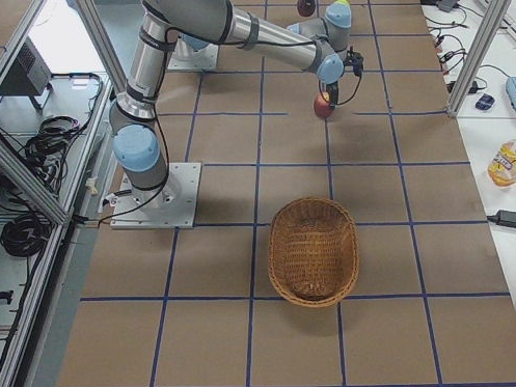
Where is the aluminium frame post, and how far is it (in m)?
(486, 37), 1.138 m
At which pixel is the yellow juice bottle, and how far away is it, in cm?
(514, 157), 124.8 cm
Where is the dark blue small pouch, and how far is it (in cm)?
(484, 104), 151.9 cm
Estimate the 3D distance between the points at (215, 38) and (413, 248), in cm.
76.3
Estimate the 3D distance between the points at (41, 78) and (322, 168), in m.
2.002
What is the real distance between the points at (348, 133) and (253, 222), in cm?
49.3
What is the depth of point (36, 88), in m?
2.272
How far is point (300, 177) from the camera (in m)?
1.269
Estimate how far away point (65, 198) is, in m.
2.036
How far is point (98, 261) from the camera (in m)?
1.117
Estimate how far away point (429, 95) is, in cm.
146.0
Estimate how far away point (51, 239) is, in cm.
191.9
